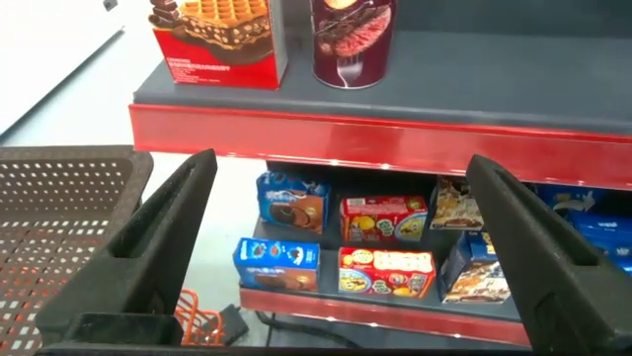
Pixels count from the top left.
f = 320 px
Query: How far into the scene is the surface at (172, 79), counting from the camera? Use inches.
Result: Approx. 11.4 inches
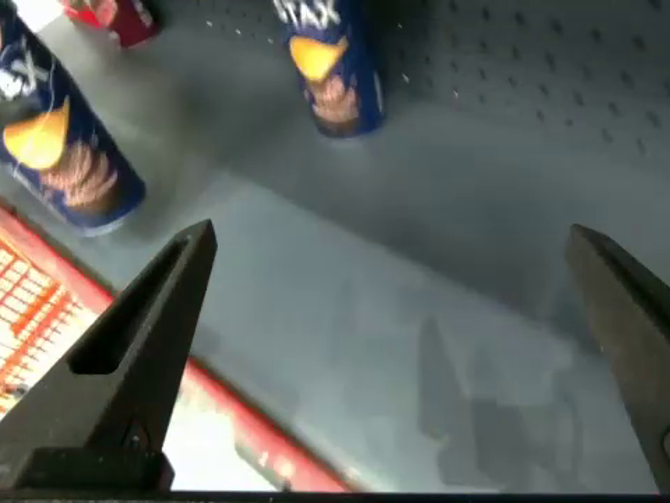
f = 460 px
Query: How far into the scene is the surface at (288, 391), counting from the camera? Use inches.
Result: Approx. 12.3 inches
